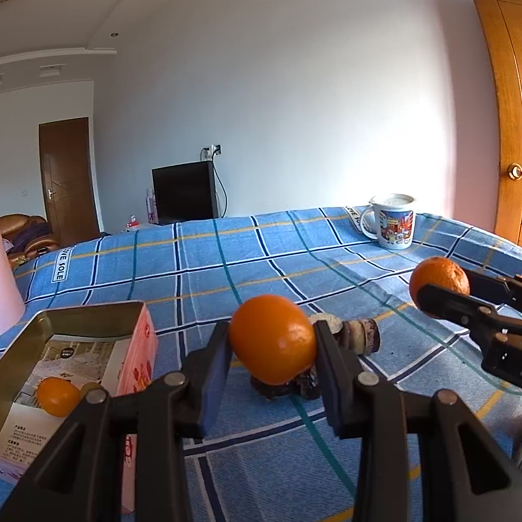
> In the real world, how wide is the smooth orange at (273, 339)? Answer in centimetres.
About 3.2 centimetres.
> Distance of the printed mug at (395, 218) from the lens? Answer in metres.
I'd say 0.467 metres.
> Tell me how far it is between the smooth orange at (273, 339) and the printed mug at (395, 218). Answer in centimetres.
Straight line: 45.0 centimetres.
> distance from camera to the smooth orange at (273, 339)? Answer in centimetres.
9.8 centimetres, roughly.
